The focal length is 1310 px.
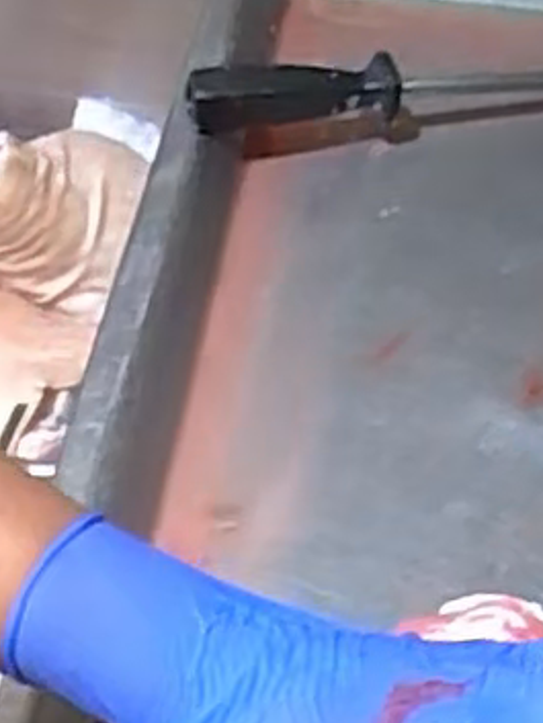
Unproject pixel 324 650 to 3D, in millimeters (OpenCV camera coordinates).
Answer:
(15, 80, 362)

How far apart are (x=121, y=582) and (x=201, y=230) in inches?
14.06

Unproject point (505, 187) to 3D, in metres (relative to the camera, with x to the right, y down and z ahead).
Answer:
(0.131, -0.098, 0.737)

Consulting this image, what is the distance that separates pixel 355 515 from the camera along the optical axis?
1.961 ft

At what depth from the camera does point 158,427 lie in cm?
60.9

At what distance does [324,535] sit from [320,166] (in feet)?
0.816

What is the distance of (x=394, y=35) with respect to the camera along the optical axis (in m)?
0.840

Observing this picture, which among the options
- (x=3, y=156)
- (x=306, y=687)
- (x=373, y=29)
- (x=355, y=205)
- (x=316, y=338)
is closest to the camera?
(x=306, y=687)

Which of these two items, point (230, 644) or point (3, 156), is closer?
point (230, 644)

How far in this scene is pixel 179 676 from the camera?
350 mm

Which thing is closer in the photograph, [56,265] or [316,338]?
[316,338]

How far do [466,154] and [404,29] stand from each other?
12.0 cm

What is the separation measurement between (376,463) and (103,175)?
2.533 ft

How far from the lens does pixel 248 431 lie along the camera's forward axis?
61.9cm

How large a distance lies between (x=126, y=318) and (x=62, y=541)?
0.943 ft

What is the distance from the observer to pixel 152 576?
36.9 centimetres

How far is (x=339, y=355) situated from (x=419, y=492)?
0.289 ft

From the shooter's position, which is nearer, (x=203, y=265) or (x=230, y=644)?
(x=230, y=644)

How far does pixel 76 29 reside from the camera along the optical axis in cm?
128.2

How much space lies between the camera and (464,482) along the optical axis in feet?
1.999

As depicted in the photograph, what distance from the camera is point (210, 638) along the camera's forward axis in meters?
0.358

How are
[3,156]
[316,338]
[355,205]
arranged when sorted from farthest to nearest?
[3,156] → [355,205] → [316,338]

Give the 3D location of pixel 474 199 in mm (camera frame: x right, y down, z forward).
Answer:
(113, -90, 733)
